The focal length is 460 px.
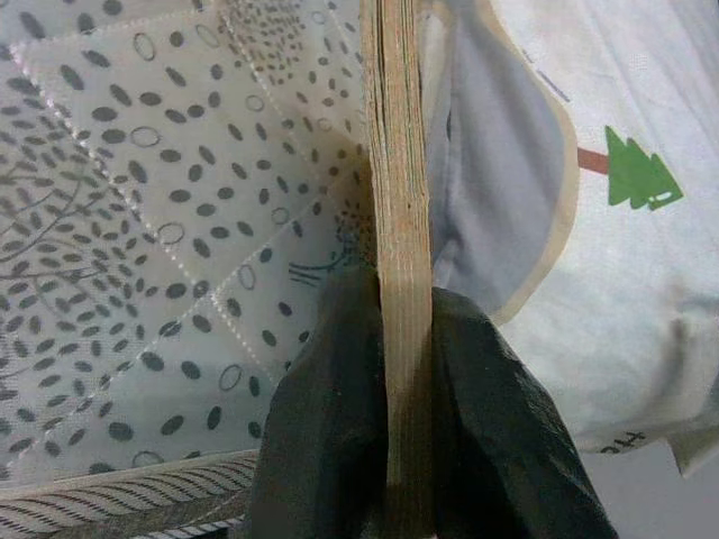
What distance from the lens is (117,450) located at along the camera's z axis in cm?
13.8

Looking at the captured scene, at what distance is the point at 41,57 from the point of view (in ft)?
0.465

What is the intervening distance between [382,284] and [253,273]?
0.387ft

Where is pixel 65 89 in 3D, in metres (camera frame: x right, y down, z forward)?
(-0.094, -0.057, 0.145)

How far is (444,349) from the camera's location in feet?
0.227

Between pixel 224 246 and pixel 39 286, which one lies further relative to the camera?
pixel 224 246

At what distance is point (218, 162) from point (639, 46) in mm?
227

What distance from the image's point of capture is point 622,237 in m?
0.228

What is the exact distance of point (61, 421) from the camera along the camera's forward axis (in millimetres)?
129

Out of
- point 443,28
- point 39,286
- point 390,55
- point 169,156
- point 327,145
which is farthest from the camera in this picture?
point 443,28

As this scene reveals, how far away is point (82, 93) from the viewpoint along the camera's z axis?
0.149 m

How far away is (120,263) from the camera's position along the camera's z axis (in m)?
0.148

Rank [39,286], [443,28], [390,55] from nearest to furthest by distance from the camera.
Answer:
[390,55], [39,286], [443,28]

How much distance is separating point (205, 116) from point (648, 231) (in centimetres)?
21.4

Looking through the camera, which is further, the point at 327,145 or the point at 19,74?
the point at 327,145

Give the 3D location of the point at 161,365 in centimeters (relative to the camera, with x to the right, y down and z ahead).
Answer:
(-6.7, 3.2, 15.2)

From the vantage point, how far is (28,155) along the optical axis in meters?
0.135

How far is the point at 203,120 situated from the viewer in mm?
180

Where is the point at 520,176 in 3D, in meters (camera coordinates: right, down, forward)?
(0.088, -0.052, 0.255)

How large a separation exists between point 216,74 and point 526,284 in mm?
182

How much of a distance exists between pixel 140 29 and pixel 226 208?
71mm

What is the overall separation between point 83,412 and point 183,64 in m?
0.130
